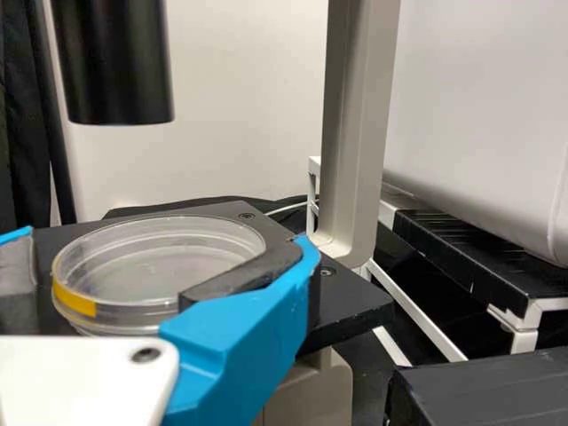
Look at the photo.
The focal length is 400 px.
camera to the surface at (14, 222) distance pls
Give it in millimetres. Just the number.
718
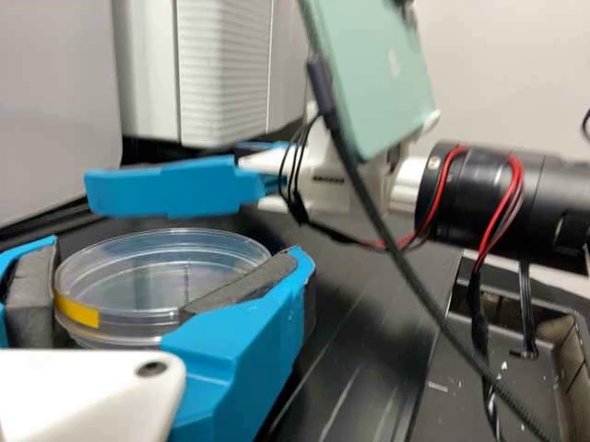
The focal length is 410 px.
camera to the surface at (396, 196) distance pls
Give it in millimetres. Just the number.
215
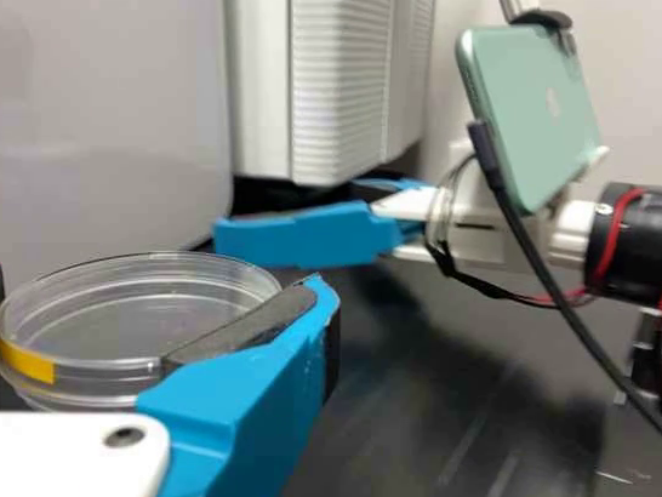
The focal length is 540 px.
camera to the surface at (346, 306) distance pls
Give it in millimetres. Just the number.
312
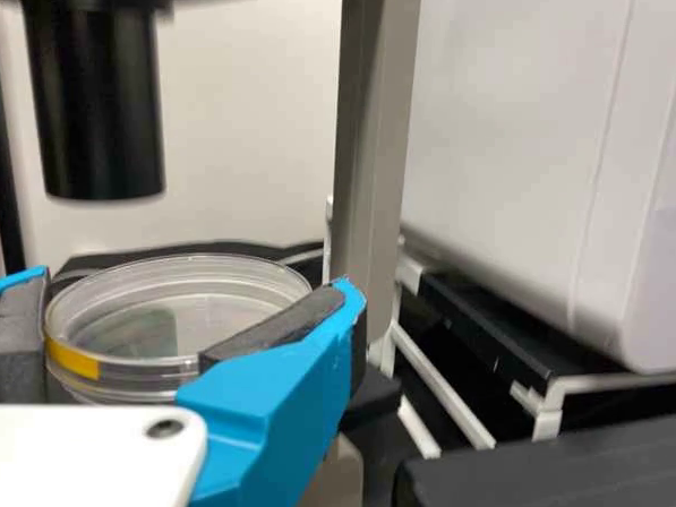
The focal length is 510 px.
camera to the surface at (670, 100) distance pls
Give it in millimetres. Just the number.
219
